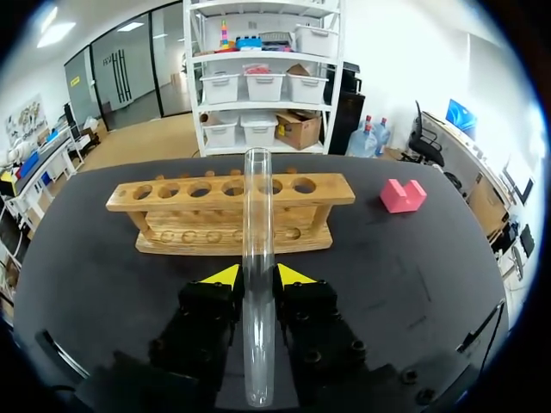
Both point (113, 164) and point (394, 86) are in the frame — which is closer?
point (394, 86)

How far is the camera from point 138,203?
0.445 feet

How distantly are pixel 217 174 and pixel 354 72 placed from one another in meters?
1.919

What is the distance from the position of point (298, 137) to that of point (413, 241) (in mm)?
1387

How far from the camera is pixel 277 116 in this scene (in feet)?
4.868

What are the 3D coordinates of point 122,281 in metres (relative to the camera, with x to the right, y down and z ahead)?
(-0.172, 0.101, 0.155)

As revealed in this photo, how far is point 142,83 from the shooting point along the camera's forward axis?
7.457ft

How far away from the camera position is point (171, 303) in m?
0.150

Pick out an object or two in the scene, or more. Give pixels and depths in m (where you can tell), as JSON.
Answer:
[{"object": "wooden rack", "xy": [232, 212]}, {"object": "clear glass test tube", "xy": [257, 257]}, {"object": "small pink block", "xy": [402, 195], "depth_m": 0.220}]

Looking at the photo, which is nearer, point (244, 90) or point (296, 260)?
point (296, 260)

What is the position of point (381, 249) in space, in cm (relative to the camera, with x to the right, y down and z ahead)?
(15.8, 6.7, 20.0)

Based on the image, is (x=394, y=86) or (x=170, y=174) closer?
(x=170, y=174)

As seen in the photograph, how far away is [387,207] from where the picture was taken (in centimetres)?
25.0

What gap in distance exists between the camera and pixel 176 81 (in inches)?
94.52

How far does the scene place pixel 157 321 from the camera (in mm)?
132

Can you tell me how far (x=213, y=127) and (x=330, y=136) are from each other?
1.016m

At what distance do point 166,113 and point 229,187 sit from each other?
3.566 m

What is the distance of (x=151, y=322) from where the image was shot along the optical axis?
12.9cm
